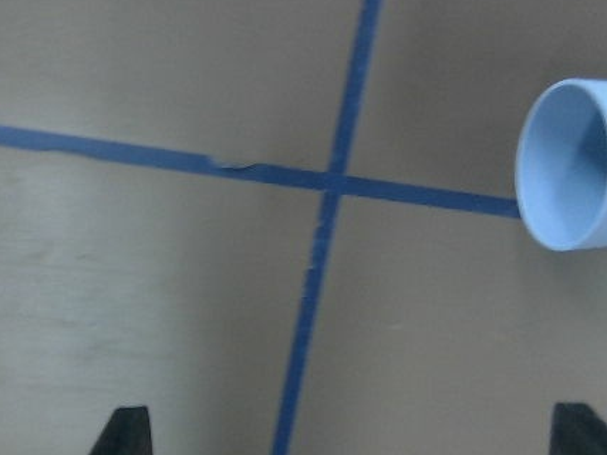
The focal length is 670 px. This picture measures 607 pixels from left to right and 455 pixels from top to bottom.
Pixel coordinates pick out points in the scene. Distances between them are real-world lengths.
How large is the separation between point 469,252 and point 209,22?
7.10 inches

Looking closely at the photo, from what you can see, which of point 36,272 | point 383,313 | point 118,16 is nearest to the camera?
point 118,16

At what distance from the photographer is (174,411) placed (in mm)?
365

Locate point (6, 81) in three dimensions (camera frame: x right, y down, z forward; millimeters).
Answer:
(-141, -69, 319)

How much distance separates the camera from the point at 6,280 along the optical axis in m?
0.339

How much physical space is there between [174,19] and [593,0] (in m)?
0.209

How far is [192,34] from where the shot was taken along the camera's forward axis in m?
0.323

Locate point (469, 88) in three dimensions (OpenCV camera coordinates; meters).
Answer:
(0.085, -0.071, 0.344)

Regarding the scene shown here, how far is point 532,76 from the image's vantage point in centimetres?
34.6

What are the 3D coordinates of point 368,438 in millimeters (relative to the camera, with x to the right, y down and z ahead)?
(38, 123, 382)

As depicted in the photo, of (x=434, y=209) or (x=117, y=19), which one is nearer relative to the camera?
(x=117, y=19)

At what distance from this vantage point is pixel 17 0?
31.2 centimetres

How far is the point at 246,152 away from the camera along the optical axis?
338 mm

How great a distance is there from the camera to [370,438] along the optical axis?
383 mm

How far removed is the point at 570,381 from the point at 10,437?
0.320 m

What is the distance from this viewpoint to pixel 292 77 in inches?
13.10

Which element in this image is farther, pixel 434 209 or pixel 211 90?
pixel 434 209

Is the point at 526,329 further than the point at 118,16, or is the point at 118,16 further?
the point at 526,329

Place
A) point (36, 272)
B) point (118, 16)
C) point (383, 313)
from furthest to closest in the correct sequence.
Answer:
point (383, 313) > point (36, 272) > point (118, 16)

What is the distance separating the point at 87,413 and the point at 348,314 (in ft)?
0.503

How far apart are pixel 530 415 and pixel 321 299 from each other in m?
0.148

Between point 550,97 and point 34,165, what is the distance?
0.827ft

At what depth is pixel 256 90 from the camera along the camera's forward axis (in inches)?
13.07
